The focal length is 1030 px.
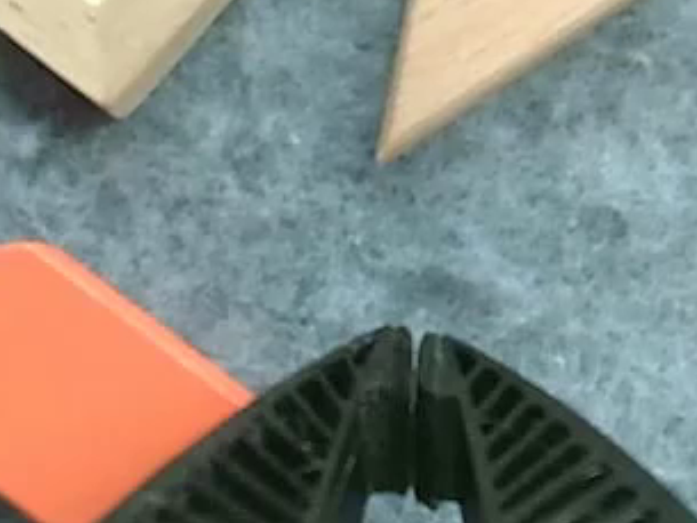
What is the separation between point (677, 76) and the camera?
0.14 meters

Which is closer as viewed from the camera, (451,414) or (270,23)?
(451,414)

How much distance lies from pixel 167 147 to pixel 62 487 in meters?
0.04

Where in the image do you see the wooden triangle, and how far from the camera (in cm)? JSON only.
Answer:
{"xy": [494, 1], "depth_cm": 12.8}

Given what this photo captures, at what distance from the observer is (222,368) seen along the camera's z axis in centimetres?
13.6

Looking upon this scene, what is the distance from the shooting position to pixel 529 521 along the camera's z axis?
0.307 ft

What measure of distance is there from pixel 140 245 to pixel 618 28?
0.07 m

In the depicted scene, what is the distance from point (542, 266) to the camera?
0.14 metres

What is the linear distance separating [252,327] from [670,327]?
5.5 centimetres

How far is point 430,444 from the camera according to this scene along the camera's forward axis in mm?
115

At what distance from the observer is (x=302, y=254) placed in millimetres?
136

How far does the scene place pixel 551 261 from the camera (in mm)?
136

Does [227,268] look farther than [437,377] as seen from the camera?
Yes

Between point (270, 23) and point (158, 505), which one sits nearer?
point (158, 505)

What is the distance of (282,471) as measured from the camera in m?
0.10

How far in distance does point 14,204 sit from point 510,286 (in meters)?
0.06

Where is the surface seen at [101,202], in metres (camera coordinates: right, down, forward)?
(-0.031, -0.008, 0.136)

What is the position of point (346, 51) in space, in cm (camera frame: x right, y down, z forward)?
(0.0, -2.8, 13.7)
